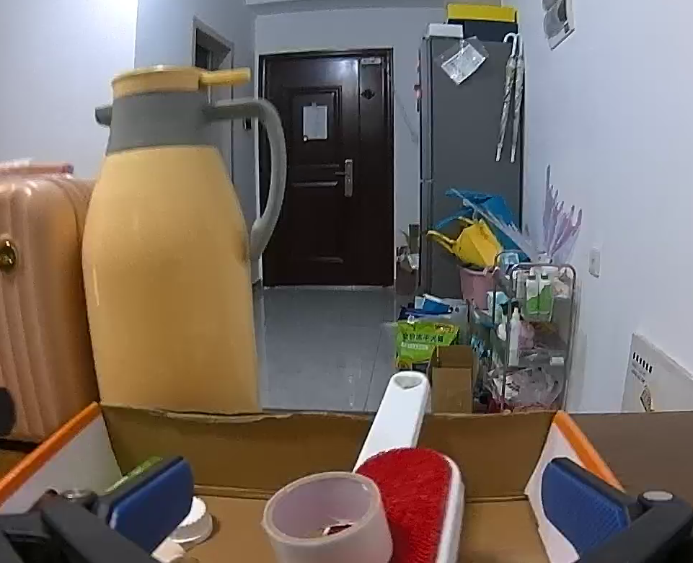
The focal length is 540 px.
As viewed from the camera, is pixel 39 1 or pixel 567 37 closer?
pixel 567 37

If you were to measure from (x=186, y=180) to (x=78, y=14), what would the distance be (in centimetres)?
282.6

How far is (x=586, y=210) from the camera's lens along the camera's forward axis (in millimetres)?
1745

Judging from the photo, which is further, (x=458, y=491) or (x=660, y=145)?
(x=660, y=145)

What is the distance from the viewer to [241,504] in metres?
0.346

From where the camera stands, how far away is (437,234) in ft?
8.907

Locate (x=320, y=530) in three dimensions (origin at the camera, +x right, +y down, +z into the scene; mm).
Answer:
(-11, 95, 191)

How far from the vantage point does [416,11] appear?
4.202 metres

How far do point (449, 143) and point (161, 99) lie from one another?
8.582 ft

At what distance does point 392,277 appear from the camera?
4.618m

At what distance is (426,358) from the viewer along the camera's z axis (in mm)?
2560

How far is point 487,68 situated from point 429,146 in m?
0.555

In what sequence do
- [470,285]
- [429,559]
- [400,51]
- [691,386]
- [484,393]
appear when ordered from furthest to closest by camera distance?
[400,51] > [470,285] > [484,393] > [691,386] > [429,559]

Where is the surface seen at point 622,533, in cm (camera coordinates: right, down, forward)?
(4.3, 3.9, 6.9)

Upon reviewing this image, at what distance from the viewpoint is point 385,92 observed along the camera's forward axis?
438.9 centimetres

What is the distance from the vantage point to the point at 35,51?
8.107 feet

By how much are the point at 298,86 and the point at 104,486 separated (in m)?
4.558

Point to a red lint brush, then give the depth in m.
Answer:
[414, 506], 0.209 m
